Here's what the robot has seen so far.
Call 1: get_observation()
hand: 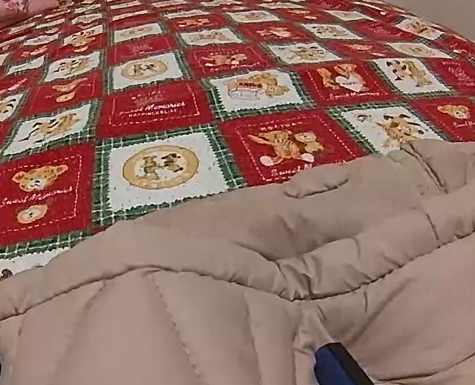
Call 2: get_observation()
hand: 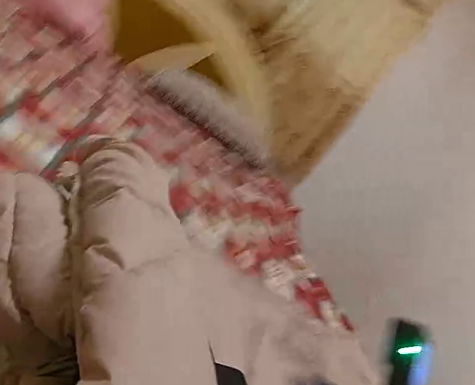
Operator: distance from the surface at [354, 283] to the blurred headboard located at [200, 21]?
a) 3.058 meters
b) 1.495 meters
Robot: b
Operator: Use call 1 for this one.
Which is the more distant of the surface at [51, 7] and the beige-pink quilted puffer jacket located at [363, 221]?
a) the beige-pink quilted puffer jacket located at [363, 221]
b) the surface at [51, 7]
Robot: b
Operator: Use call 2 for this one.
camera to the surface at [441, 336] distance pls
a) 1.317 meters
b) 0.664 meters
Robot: a
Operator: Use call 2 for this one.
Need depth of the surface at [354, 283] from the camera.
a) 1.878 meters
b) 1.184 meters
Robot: a
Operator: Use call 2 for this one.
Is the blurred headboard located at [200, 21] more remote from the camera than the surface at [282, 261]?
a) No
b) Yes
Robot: b
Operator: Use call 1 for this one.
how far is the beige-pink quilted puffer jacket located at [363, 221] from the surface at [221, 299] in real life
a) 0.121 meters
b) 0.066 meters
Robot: b
